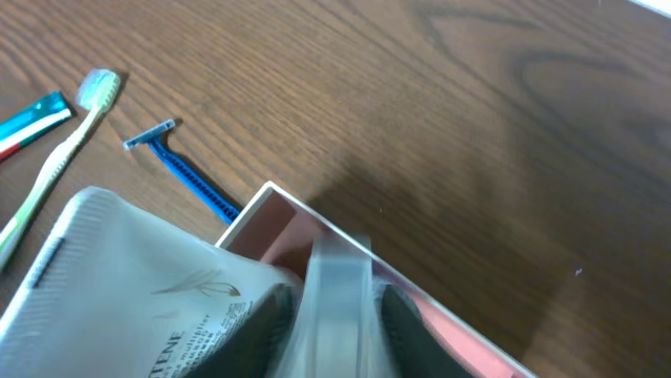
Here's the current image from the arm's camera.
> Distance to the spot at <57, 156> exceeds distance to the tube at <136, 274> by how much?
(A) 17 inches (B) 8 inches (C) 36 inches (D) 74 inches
(B) 8 inches
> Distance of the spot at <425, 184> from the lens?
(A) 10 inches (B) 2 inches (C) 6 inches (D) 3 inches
(A) 10 inches
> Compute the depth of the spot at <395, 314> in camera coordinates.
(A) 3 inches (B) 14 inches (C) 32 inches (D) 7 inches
(A) 3 inches
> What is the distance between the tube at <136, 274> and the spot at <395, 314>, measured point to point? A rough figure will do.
2 inches
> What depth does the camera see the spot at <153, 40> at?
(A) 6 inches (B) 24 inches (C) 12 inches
(C) 12 inches
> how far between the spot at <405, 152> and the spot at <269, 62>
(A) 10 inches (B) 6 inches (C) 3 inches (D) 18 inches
(B) 6 inches
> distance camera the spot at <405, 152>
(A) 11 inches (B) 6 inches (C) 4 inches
(A) 11 inches
